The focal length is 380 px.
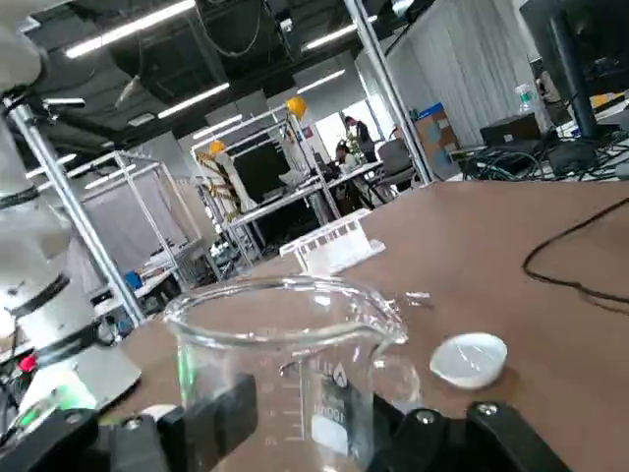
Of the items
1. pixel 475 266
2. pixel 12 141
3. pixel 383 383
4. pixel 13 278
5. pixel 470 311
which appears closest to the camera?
pixel 383 383

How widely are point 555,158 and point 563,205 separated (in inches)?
12.23

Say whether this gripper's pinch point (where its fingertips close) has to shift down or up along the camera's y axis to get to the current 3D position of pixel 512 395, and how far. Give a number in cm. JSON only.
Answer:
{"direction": "down", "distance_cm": 7.6}

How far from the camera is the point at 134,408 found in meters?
0.633

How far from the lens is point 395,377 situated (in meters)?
0.356

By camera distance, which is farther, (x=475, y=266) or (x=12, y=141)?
(x=12, y=141)

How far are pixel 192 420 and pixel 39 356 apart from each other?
72.7 centimetres

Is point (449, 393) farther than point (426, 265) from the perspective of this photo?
No

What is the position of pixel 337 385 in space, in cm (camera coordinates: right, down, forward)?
(0.6, 3.8, 9.7)

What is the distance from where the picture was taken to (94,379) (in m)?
0.670

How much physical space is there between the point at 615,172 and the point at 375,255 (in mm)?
466

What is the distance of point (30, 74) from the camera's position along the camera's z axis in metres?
0.663

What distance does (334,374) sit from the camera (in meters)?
0.096

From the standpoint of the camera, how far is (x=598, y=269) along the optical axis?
0.425m

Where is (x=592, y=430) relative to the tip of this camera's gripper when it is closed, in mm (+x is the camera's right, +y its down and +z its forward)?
(196, 76, 101)

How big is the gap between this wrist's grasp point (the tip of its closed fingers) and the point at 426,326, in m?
0.353

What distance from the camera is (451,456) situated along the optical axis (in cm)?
8.9

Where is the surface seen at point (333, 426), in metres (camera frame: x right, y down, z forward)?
(0.005, 0.048, 0.096)

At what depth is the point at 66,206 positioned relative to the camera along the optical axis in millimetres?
1247

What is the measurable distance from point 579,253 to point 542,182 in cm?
40.7

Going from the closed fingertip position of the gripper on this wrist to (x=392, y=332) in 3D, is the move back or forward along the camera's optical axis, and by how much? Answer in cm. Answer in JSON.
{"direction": "back", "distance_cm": 4.6}

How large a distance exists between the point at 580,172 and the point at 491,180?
260 mm

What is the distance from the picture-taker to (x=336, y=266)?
867mm

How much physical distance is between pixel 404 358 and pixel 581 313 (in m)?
0.181

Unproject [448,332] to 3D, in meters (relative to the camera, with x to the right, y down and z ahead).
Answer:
(0.153, 0.110, 0.437)

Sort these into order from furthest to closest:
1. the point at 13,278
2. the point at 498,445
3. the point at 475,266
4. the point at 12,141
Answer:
the point at 12,141
the point at 13,278
the point at 475,266
the point at 498,445

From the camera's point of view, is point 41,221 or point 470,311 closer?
point 470,311
